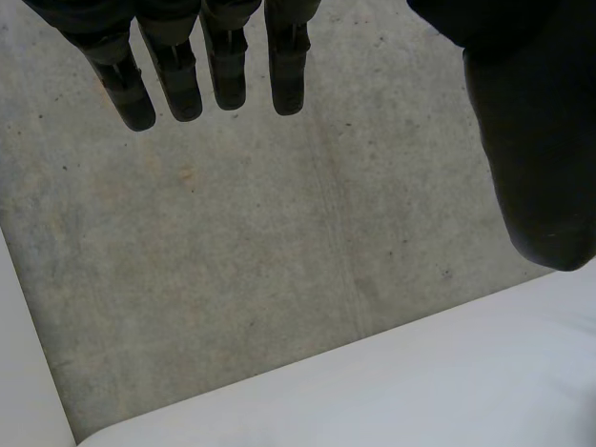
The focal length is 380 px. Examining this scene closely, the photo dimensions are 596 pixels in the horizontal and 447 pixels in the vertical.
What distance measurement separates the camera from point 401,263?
0.77 meters

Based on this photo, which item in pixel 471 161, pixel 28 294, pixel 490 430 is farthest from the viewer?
pixel 471 161

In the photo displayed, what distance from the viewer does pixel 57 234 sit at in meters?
0.65

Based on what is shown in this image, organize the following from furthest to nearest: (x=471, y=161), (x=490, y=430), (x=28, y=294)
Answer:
(x=471, y=161), (x=28, y=294), (x=490, y=430)

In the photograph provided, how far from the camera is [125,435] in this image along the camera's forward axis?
63.0cm

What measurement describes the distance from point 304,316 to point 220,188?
298mm

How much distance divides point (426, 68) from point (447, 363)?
570mm

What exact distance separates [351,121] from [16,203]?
62.0 centimetres

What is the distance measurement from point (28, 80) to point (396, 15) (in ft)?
2.25

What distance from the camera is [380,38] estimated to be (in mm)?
743

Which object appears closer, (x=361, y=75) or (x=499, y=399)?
(x=499, y=399)

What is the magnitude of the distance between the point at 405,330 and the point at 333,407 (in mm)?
260

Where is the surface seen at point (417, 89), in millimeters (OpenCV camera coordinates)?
(243, -274, 762)

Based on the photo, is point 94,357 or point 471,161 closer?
point 94,357

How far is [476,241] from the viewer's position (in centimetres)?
80.1

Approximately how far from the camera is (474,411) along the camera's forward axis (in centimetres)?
46.7

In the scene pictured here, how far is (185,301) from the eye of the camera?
0.70 metres

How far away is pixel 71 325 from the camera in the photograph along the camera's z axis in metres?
0.66

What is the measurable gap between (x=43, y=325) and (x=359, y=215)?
2.011ft

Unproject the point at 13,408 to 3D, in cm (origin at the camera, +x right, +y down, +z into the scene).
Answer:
(-40.5, 26.4, 52.7)

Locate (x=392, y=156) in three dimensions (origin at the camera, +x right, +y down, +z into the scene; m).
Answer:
(0.191, -0.135, 0.758)

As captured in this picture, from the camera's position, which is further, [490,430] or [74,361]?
[74,361]

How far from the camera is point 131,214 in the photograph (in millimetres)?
673
